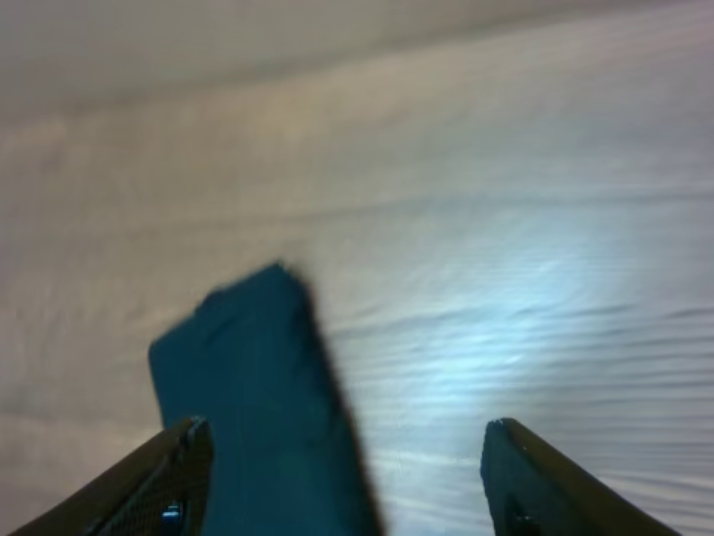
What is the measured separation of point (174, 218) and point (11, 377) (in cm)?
27.3

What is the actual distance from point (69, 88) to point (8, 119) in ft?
0.478

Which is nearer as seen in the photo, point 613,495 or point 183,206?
point 613,495

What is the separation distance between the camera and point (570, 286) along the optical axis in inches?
15.14

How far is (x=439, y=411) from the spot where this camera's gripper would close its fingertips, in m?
0.320

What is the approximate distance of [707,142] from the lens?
375 millimetres

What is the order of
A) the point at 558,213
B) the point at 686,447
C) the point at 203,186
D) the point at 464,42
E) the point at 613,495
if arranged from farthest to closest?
the point at 203,186
the point at 464,42
the point at 558,213
the point at 686,447
the point at 613,495

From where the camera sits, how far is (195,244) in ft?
1.645

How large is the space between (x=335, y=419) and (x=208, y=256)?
21.4 centimetres

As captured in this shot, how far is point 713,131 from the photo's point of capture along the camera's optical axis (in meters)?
0.375

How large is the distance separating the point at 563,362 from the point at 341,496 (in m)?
0.200

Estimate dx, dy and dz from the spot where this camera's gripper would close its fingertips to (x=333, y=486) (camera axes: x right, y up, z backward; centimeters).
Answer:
(-1.6, -13.5, -28.0)

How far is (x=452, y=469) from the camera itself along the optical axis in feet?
1.261

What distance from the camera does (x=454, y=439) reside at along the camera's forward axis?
0.388 metres

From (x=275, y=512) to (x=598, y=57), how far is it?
1.517 ft

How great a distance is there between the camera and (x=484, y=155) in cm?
42.6

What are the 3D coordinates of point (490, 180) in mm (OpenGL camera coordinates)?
(115, 75, -420)

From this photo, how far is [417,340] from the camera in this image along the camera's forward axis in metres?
0.413

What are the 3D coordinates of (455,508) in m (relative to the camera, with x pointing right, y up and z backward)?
(0.077, -0.188, -0.378)

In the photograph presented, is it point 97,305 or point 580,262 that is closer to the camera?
point 580,262

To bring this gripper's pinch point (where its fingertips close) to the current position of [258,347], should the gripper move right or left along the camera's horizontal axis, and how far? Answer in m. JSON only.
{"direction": "left", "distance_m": 0.083}

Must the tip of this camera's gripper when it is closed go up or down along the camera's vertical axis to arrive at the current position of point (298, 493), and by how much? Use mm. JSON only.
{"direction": "down", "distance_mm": 143}

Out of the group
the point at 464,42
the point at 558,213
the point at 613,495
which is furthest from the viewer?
the point at 464,42

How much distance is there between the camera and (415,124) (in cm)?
45.2

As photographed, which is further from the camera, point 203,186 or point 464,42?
point 203,186

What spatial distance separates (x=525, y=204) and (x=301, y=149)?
22.2 cm

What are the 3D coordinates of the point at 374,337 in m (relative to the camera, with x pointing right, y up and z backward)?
(0.015, -0.061, -0.425)
